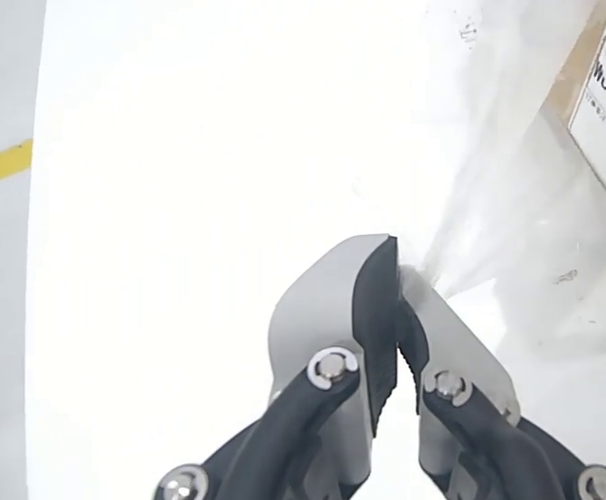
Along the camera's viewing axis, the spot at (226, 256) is 0.325 meters out.
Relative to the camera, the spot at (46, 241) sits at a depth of 0.422 meters.
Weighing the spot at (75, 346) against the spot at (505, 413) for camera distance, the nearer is the spot at (505, 413).
